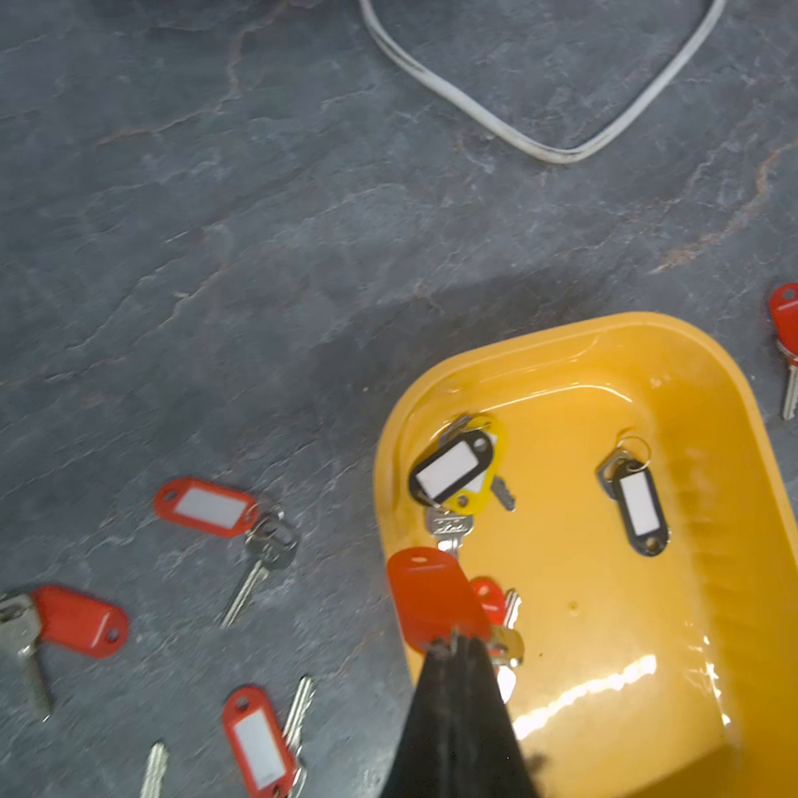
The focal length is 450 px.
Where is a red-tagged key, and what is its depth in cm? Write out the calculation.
Location: (193, 504)
Edge pixels: (157, 494), (257, 521)
Span in the image = sqrt((257 - 157)**2 + (521 - 494)**2) = 104 px
True span ~ 5.1 cm
Depth = focal length * true span / span in the image = 450 * 5.1 / 104 = 22.1 cm
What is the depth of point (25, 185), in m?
0.234
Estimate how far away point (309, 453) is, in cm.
23.2
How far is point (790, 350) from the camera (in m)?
0.261
